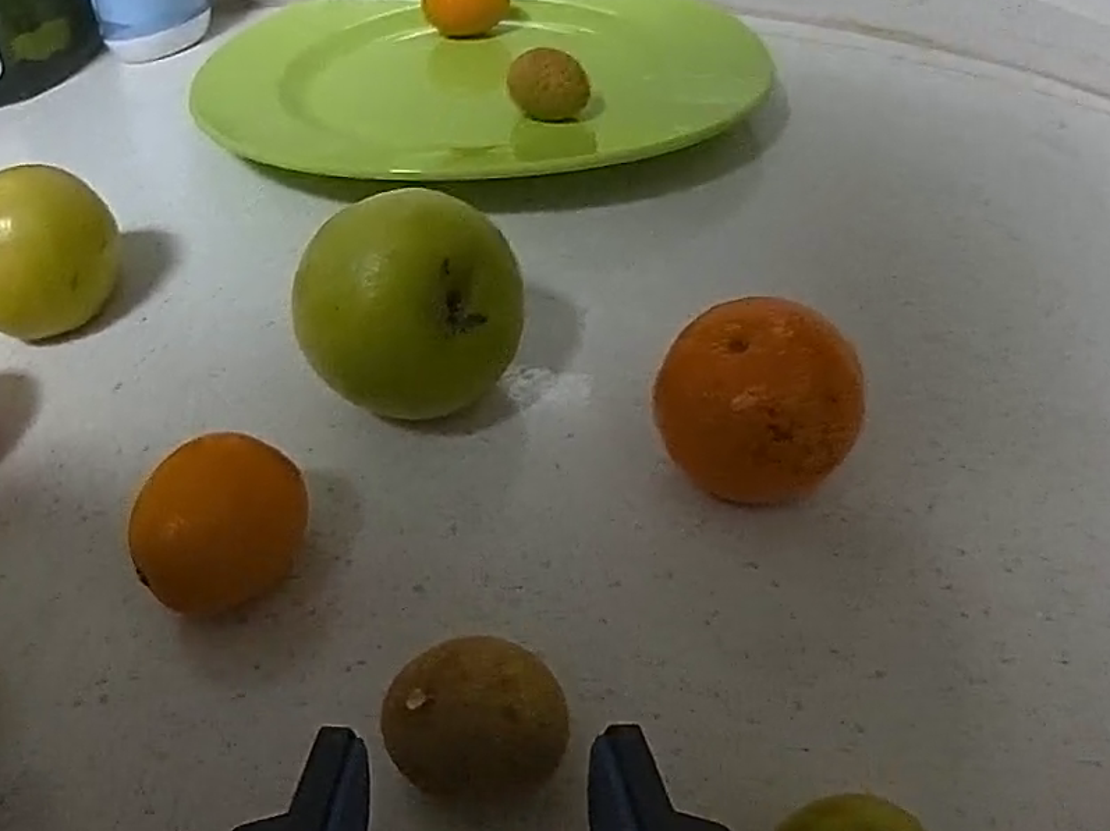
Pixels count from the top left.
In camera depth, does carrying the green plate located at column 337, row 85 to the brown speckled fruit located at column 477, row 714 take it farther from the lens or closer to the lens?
closer

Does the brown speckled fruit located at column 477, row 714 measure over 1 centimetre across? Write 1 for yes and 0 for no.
1

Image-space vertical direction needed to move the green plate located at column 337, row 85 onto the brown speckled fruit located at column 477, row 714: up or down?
down

